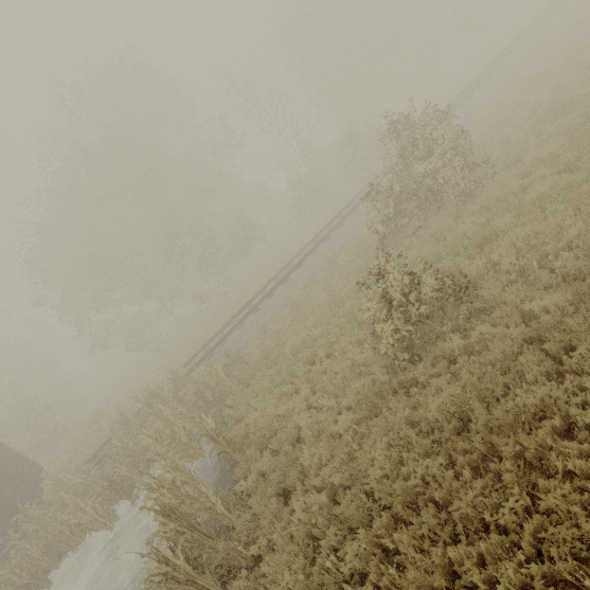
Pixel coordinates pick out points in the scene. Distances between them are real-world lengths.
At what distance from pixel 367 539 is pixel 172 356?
20.5 meters

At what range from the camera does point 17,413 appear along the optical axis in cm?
2088

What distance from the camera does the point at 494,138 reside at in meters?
13.9

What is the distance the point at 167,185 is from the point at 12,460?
17.6 metres

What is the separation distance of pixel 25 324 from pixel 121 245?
74.8 feet

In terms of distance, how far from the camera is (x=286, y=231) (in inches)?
1167

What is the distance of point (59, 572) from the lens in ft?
39.8

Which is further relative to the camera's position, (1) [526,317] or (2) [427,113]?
(2) [427,113]

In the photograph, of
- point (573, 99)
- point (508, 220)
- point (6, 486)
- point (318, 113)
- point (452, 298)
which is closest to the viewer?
point (452, 298)

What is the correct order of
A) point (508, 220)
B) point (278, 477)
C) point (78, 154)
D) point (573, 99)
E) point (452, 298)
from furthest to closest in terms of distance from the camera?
1. point (78, 154)
2. point (573, 99)
3. point (508, 220)
4. point (278, 477)
5. point (452, 298)

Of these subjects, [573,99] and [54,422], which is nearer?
[573,99]

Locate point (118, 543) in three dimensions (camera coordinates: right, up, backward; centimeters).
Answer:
(-553, -784, -1077)

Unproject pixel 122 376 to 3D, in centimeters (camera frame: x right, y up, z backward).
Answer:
(-1519, -727, -3064)

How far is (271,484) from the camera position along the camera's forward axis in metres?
7.09

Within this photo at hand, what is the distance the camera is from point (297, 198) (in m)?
26.0

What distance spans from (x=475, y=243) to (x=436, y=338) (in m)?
3.19

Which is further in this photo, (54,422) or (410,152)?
(54,422)

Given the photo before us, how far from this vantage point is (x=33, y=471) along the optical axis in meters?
16.2

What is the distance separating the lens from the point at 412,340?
24.0 ft

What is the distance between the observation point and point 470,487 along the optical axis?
4.66 metres

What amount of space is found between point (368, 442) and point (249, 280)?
19616 millimetres

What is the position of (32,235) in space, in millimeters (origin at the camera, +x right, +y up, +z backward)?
(-17242, 3867, -23336)

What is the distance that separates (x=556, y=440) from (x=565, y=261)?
3.76 metres
